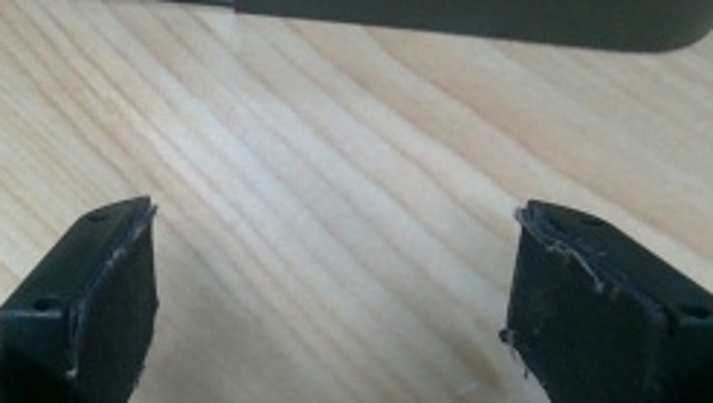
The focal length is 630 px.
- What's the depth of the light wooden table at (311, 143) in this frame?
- I'd say 134 millimeters.
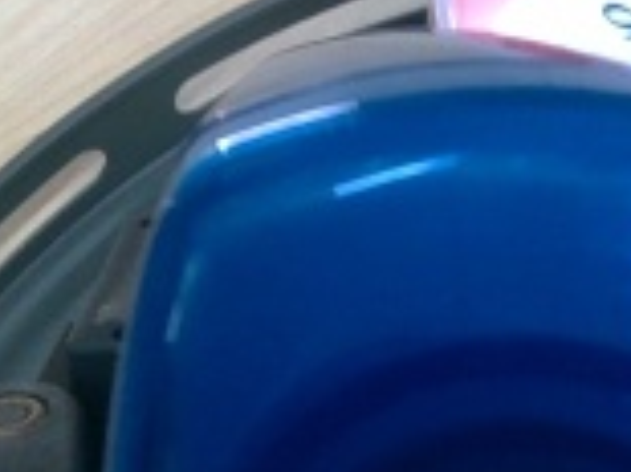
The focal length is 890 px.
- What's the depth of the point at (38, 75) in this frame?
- I'd say 238 millimeters.
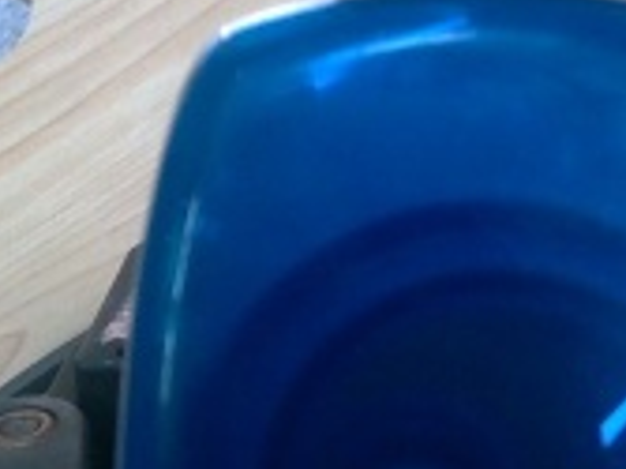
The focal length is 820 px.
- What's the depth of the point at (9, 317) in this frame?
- I'd say 207 millimeters.
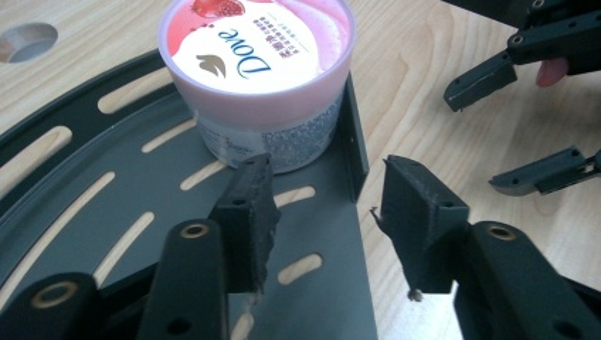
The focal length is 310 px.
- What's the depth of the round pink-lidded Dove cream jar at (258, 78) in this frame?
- I'd say 133 millimeters.
